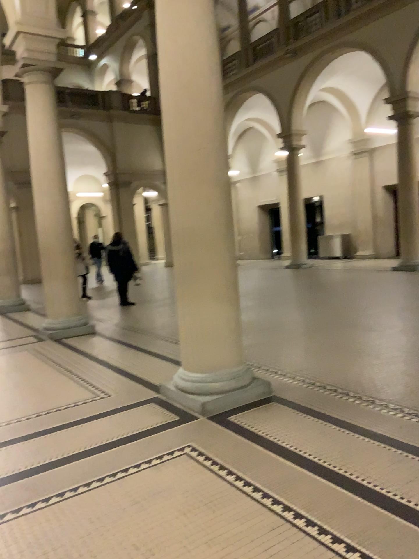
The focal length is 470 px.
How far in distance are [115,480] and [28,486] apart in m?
0.52

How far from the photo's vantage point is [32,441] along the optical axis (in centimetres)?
339

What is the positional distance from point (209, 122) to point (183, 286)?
4.42 ft

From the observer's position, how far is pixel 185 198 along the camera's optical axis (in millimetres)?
3740

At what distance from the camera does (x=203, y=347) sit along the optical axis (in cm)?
384

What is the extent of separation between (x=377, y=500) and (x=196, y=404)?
1685mm

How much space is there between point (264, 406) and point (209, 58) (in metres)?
2.88

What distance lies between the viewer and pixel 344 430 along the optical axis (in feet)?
10.6

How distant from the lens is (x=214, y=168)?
12.3ft

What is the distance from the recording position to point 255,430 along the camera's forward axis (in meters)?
3.34

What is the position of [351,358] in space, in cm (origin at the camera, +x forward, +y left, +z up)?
(473, -145, -86)

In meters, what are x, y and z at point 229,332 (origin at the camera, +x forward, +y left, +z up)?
(3.92, -0.17, -0.49)

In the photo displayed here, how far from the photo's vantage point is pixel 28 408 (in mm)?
4086

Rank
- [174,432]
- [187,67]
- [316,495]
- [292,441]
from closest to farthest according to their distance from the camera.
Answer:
[316,495] → [292,441] → [174,432] → [187,67]

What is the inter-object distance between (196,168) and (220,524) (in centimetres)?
253

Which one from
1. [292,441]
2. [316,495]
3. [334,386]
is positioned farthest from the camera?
[334,386]

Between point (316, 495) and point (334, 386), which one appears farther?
point (334, 386)

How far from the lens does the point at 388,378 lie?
13.6ft

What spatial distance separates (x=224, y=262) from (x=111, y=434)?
160 centimetres

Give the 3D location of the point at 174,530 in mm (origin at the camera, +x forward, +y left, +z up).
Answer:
(2270, 166, -1255)

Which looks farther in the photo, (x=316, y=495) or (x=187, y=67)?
(x=187, y=67)

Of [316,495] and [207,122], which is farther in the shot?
[207,122]

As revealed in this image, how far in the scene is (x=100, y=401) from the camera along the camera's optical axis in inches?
164
